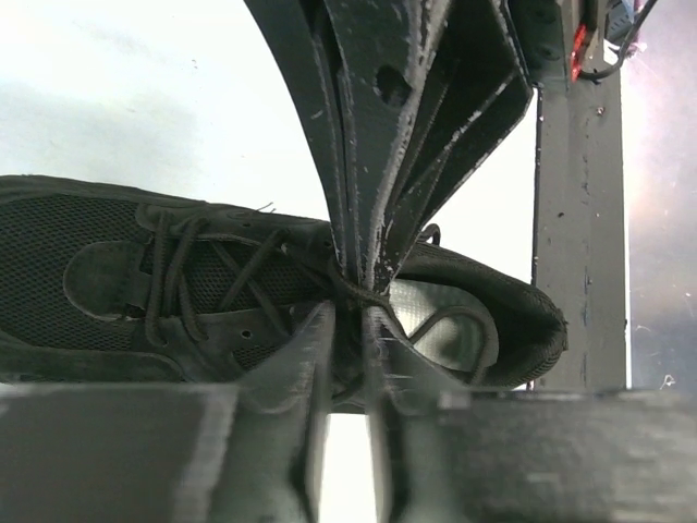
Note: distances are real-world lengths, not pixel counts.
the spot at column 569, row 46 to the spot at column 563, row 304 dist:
30.7 centimetres
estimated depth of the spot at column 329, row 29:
8.4 centimetres
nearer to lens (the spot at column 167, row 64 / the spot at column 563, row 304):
the spot at column 167, row 64
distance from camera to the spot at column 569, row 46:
9.8 centimetres
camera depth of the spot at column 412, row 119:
8.8 centimetres
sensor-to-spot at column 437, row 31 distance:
7.6 centimetres
